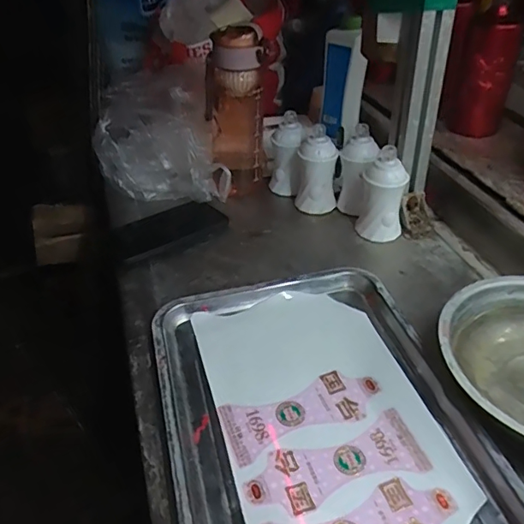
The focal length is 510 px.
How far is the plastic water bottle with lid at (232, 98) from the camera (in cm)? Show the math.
Edges: (235, 25), (235, 193)
Real size: about 23.5 cm
Size in the image = 193 - 25 = 168 px
Distance = focal length * real size / size in the image = 510 * 23.5 / 168 = 71.3 cm
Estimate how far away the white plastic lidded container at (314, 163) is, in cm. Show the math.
Edges: (319, 123), (314, 214)
Real size: about 12.9 cm
Size in the image = sqrt((319 - 314)^2 + (214 - 123)^2) = 91 px
Distance = focal length * real size / size in the image = 510 * 12.9 / 91 = 72.3 cm
